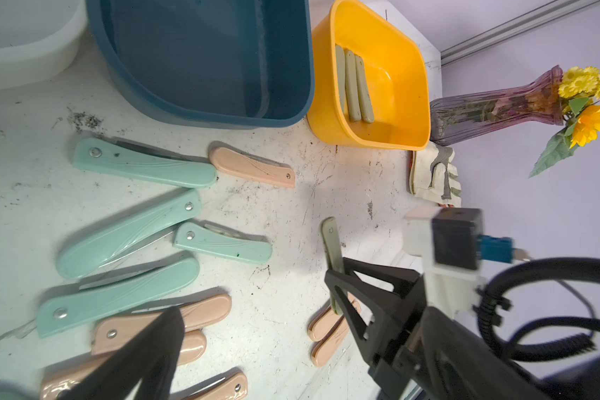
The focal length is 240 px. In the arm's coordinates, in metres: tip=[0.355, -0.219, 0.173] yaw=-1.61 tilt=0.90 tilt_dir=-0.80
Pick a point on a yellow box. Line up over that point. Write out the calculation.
Yellow box: at (354, 28)
Where the gripper would land: (195, 267)
Offset right in the image ≈ 0.177 m
Offset up in the image ≈ 0.280 m
Image right, in the arm's axes = (cos(yaw), sin(yaw)) = (cos(-1.61), sin(-1.61)) = (-0.039, -0.999)
Image up, in the arm's axes = (-sin(yaw), cos(yaw)) = (0.999, -0.039)
Move = offset right * image right + offset up * image up = 0.177 * (-0.039, -0.999) + 0.280 * (0.999, -0.039) = (0.273, -0.188) m
Target = tip + move = (0.355, -0.219) + (0.273, -0.188) = (0.628, -0.407) m
Length of the move = sqrt(0.273^2 + (-0.188)^2) = 0.331 m
Lined up before the move (within 0.02 m)? 0.331 >= 0.02, so no
